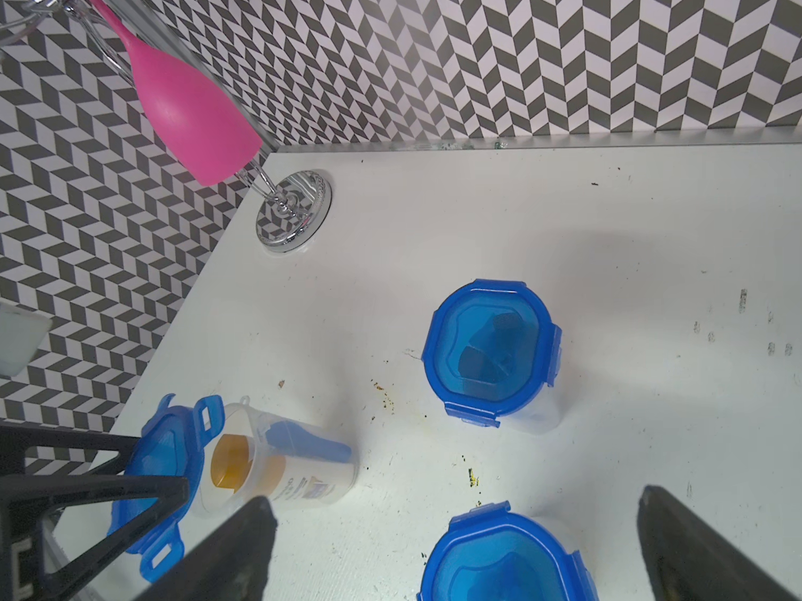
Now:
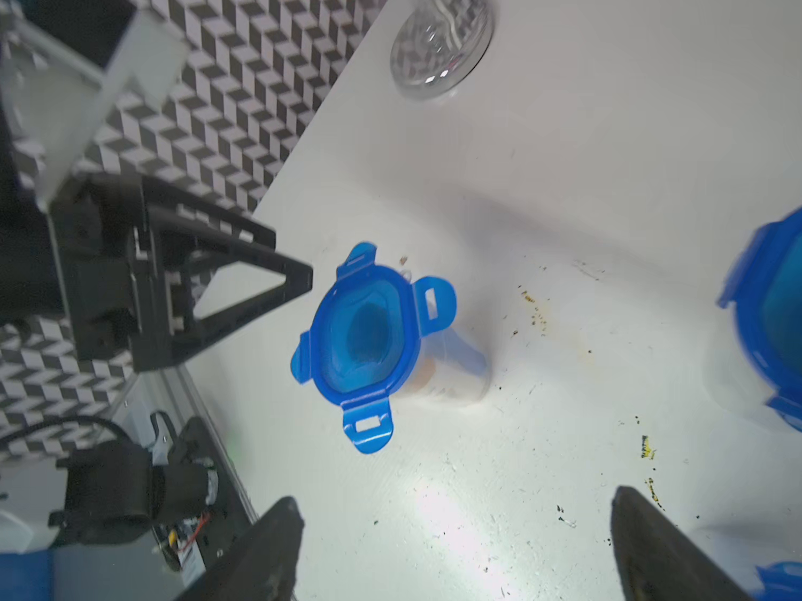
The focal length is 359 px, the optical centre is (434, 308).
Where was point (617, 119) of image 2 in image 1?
[417, 245]
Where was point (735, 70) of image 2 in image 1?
[476, 204]
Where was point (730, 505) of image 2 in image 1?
[528, 501]
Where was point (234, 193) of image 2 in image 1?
[121, 362]
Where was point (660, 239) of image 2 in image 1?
hidden
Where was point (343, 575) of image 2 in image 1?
out of view
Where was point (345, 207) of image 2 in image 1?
[229, 350]
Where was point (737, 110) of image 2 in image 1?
[481, 228]
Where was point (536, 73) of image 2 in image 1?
[362, 222]
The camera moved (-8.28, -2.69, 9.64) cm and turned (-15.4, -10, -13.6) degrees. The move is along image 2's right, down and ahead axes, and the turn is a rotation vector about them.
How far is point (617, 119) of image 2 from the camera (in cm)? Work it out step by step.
Match in image 1: (417, 245)
Lens distortion: small, but non-square pixels can throw off triangulation
Depth by eye: about 34.5 cm
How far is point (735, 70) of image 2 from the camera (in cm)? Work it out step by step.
Match in image 1: (476, 204)
Lens distortion: small, but non-square pixels can throw off triangulation
Depth by eye: about 30.9 cm
